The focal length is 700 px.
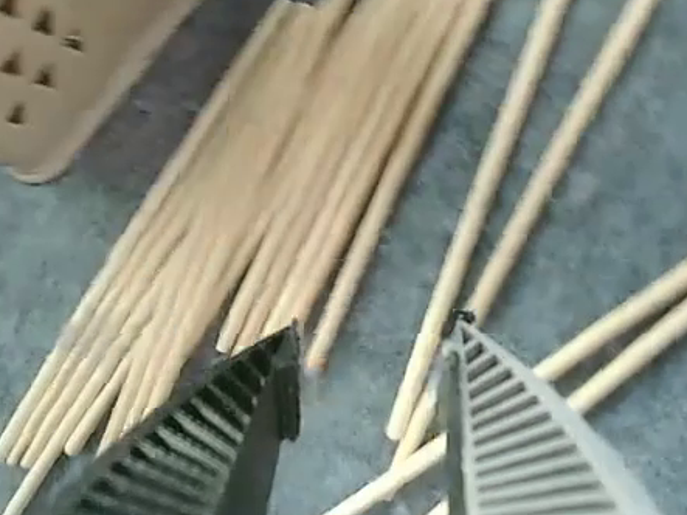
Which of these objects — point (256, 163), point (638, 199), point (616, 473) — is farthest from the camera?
point (256, 163)

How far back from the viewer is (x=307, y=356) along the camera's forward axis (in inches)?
8.82

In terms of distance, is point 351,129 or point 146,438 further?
point 351,129

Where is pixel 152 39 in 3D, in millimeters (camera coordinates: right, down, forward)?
(-67, -76, 242)

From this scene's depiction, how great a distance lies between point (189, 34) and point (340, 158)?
76 mm

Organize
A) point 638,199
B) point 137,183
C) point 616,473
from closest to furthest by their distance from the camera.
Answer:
point 616,473 → point 638,199 → point 137,183

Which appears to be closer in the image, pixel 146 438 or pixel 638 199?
pixel 146 438

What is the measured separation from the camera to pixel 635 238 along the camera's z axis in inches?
7.84

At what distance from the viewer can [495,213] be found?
211 mm

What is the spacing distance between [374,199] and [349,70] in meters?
0.041

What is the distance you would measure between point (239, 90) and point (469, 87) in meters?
0.075

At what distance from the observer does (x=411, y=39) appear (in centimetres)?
21.4

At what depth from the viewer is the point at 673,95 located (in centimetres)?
19.8

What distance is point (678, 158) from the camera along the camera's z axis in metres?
0.197

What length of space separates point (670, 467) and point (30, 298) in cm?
21.8

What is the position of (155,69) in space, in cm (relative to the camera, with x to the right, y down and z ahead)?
(-6.7, -6.7, 24.7)

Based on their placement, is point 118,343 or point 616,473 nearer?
point 616,473

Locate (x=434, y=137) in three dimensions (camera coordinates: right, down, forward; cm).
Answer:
(2.8, -3.7, 21.7)

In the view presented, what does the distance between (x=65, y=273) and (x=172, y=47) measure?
91 millimetres

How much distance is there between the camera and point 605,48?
203 millimetres

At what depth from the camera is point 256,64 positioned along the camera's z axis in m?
0.231

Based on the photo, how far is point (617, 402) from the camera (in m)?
0.200

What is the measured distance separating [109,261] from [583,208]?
157mm
